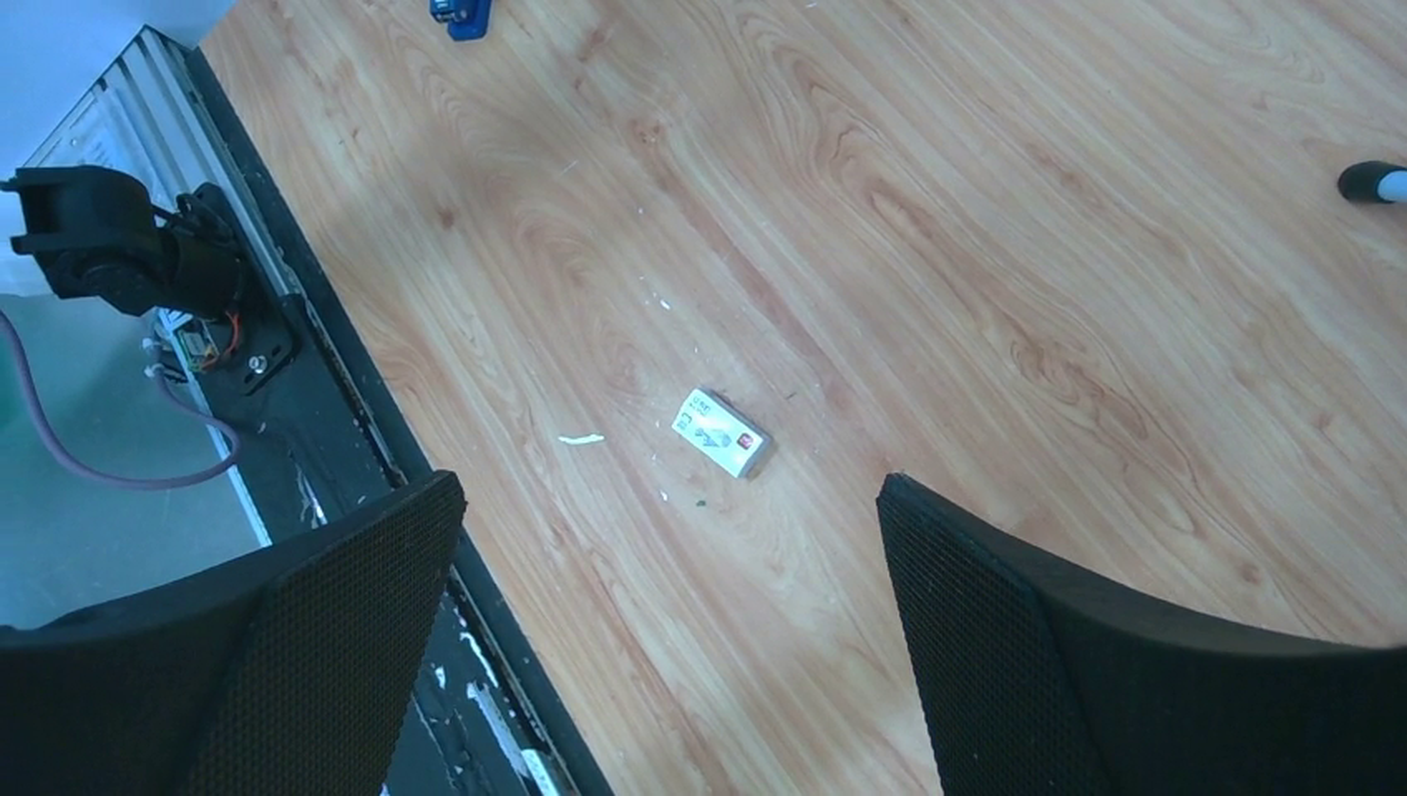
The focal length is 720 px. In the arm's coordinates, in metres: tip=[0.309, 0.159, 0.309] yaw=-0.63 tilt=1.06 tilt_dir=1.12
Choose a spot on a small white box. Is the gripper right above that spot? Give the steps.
Small white box: pixel (720, 431)
Going straight down, the gripper lands at: (839, 504)
Error right in the image ≈ -0.068 m
Error up in the image ≈ 0.042 m
Image right, in the arm's axes = (cos(yaw), sin(yaw)) = (cos(-0.63), sin(-0.63)) = (0.808, -0.589)
Image up, in the arm's axes = (-sin(yaw), cos(yaw)) = (0.589, 0.808)
Move = error right · image right + error up · image up = -0.068 · (0.808, -0.589) + 0.042 · (0.589, 0.808) = (-0.030, 0.074) m
Goal = tip + move = (0.309, 0.159) + (-0.030, 0.074) = (0.279, 0.233) m
Length of the move = √((-0.030)² + 0.074²) = 0.080 m
Lined up (within 0.02 m)? 0.080 ≥ 0.02, so no
